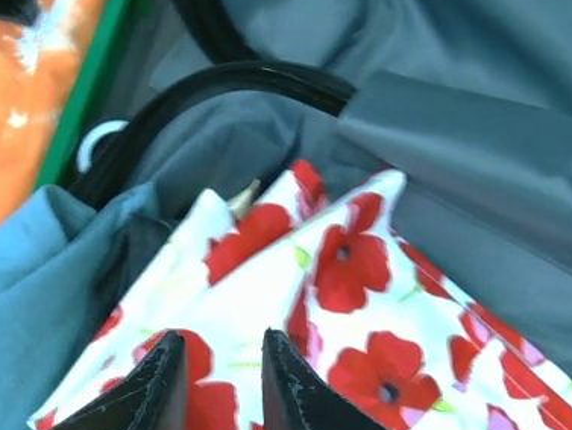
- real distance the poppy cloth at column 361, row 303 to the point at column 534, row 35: 15.0 cm.
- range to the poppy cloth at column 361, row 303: 30.9 cm.
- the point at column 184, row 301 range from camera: 25.7 cm.
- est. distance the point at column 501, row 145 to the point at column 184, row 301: 16.6 cm.
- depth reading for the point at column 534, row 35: 29.1 cm.
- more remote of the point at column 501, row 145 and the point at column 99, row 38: The point at column 99, row 38.
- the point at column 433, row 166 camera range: 30.0 cm.
